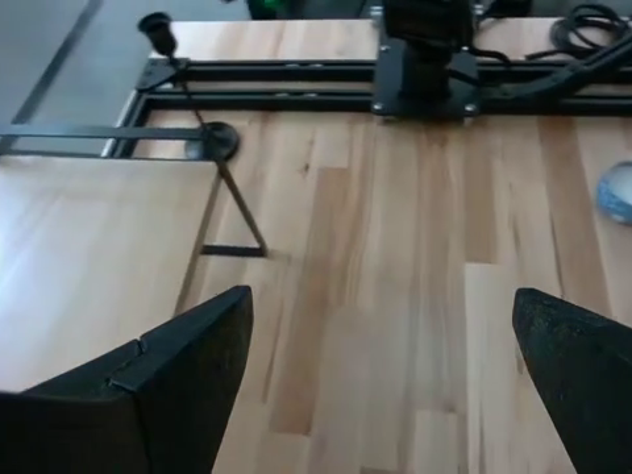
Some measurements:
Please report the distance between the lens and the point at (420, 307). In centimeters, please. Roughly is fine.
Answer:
40cm
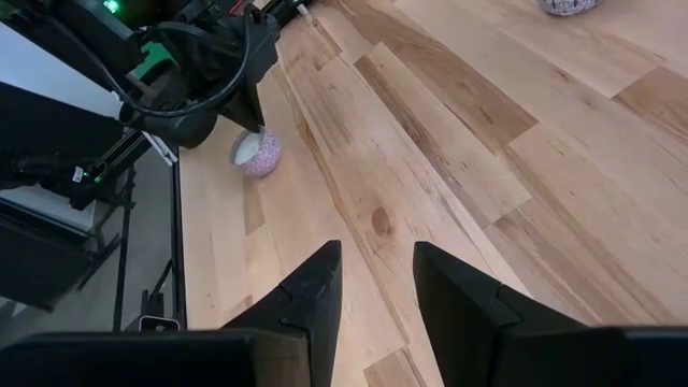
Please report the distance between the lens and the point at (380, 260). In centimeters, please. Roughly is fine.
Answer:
30cm
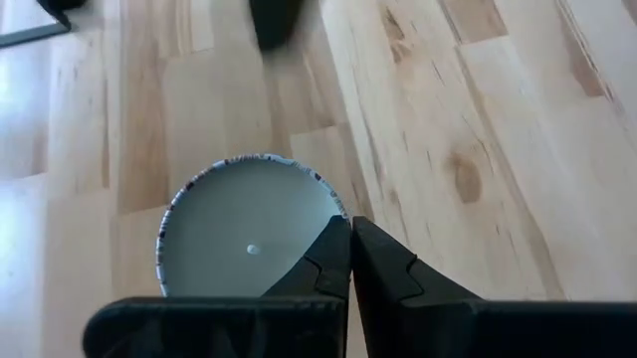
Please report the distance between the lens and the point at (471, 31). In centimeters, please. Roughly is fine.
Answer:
24cm
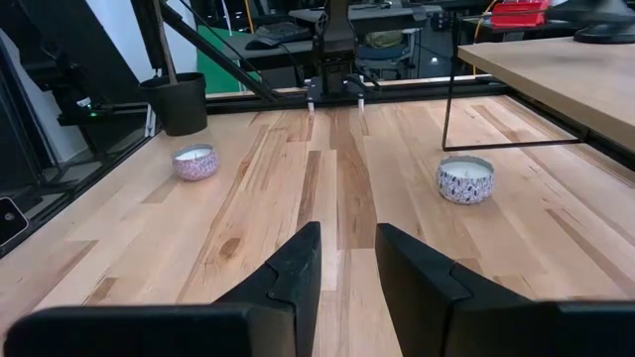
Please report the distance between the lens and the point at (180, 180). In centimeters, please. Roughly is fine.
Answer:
47cm
